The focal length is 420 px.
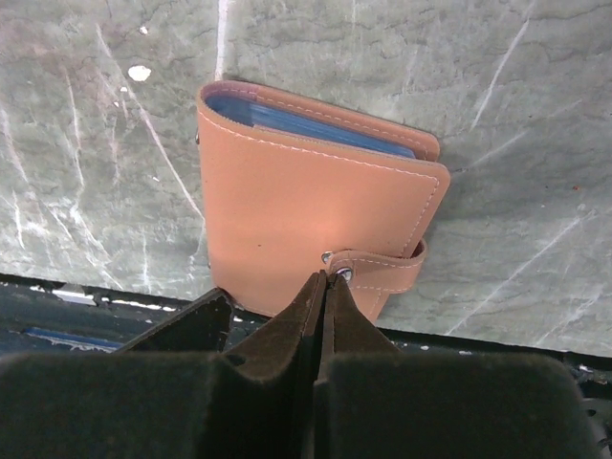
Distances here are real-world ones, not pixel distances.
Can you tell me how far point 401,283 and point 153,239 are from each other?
0.397 feet

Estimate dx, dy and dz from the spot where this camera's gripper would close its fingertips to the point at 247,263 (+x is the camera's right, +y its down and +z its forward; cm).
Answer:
(-3.1, -0.4, 2.1)

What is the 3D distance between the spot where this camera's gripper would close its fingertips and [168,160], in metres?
0.076

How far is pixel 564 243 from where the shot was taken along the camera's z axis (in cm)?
13.9

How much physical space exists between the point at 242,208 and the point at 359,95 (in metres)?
0.055

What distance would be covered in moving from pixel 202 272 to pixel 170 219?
0.037 meters

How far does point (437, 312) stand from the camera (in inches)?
7.40

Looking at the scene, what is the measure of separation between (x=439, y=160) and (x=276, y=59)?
0.191 feet

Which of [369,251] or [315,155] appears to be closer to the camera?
[315,155]

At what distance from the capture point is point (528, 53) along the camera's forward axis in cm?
10.0

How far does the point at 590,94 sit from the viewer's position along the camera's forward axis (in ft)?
0.335

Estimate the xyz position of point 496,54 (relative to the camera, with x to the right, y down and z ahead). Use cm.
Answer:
(4.9, -4.5, 10.2)

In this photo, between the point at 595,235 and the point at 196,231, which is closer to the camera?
the point at 595,235

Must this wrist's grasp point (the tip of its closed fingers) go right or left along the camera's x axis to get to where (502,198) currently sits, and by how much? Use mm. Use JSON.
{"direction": "right", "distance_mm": 58}

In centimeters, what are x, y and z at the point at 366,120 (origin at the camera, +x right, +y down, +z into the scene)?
(1.9, -3.3, 12.5)

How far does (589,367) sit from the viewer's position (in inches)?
7.46

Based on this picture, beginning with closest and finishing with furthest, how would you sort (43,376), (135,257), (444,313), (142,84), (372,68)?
1. (43,376)
2. (372,68)
3. (142,84)
4. (444,313)
5. (135,257)

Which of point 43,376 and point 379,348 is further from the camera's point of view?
point 379,348

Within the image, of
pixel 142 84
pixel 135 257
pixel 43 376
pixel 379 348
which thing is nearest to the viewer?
pixel 43 376

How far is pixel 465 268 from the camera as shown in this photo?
0.533ft

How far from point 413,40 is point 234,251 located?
100 millimetres

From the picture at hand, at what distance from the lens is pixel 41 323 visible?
0.321 meters

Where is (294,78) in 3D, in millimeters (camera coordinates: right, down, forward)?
(-3, -45, 124)

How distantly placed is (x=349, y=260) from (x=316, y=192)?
3.0 centimetres

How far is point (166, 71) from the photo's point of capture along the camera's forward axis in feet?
0.439

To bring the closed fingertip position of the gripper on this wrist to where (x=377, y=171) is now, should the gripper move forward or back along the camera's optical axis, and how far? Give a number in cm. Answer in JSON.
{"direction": "back", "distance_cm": 2.9}

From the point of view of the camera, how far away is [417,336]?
209 mm
